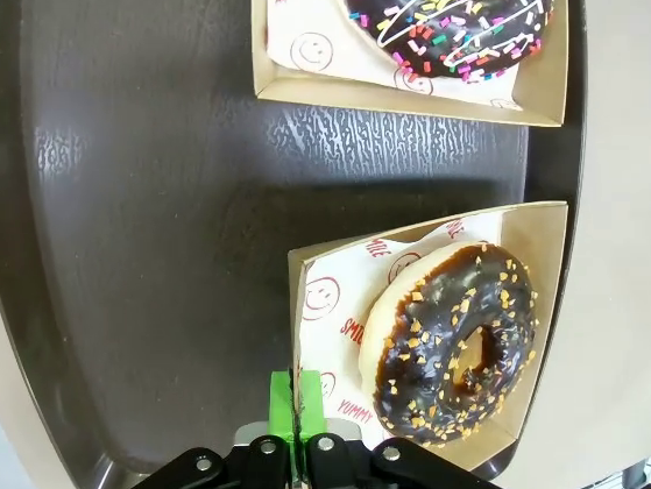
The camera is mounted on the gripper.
The range from the camera to the brown donut seen at (x=452, y=346) is fifteen centimetres.
The range from the camera to point (x=434, y=190) is twenty centimetres.
The range from the camera to point (x=128, y=338) is twenty centimetres.
The range from the camera to point (x=62, y=42) is fifteen centimetres.
The range from the camera to point (x=83, y=208) is eighteen centimetres.
The range from the camera to point (x=557, y=142) is nineteen centimetres.
